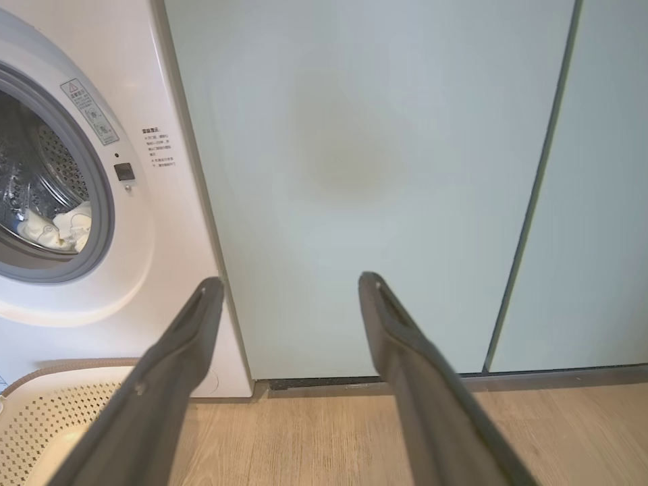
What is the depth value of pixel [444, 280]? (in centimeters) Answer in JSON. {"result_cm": 50.1}
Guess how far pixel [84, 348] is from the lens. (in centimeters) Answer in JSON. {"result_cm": 55.2}
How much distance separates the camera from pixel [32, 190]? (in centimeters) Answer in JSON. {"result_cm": 51.0}
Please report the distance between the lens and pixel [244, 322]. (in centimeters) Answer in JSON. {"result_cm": 52.4}
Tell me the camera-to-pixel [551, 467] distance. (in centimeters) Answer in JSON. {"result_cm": 54.9}
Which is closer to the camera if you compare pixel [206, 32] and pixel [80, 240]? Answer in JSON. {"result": "pixel [206, 32]"}
